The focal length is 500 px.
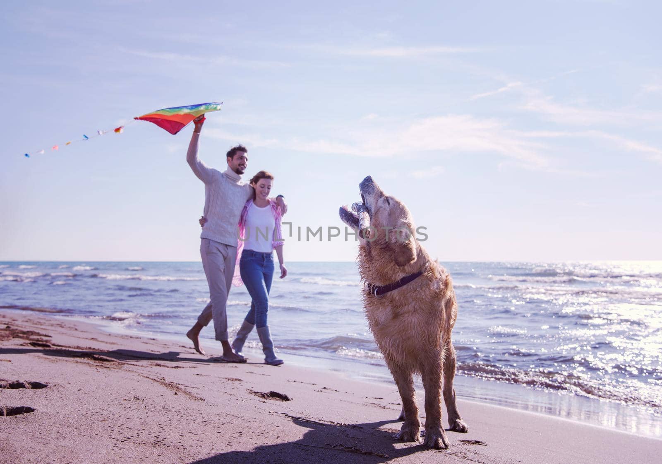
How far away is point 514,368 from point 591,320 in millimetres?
5873

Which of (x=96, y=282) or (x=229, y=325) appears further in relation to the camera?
(x=96, y=282)

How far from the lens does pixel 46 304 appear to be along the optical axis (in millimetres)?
15539

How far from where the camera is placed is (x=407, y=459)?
284cm

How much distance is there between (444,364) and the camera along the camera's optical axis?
3836mm

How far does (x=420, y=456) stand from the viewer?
9.61ft

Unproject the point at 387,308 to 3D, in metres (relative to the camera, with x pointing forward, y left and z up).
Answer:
(3.50, -0.40, -0.54)

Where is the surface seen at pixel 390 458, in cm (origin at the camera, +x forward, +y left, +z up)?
(280, -34, -128)

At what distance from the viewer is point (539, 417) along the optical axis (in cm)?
447

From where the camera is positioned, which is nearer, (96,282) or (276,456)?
(276,456)

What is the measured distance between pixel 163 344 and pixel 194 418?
4.96m

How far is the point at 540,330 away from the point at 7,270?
49.3m

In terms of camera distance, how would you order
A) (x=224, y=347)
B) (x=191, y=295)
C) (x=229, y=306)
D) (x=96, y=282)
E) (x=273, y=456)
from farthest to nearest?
1. (x=96, y=282)
2. (x=191, y=295)
3. (x=229, y=306)
4. (x=224, y=347)
5. (x=273, y=456)

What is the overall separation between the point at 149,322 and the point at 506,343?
25.3 ft

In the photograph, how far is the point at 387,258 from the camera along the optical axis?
11.9 feet

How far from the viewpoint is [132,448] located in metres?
2.36

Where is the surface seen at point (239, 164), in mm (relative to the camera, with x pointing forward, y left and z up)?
(6188, 1135, 834)

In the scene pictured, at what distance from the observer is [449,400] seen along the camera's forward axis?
3809 mm

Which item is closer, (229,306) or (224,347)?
(224,347)

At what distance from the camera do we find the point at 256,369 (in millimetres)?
5789

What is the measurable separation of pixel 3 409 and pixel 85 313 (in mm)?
11354

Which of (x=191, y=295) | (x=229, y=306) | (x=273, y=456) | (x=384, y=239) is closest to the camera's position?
(x=273, y=456)

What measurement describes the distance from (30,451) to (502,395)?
4677 mm
